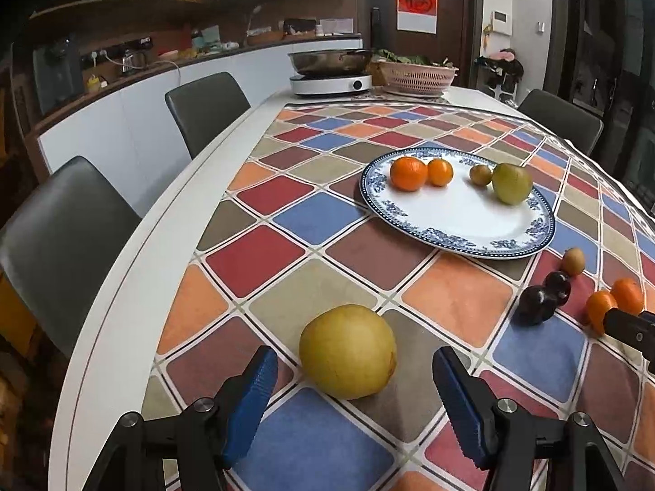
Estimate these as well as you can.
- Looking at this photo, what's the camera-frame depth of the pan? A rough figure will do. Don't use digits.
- Sixty centimetres
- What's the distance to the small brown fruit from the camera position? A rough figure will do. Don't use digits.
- Twenty-eight centimetres
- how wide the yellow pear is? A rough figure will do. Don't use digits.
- Five centimetres
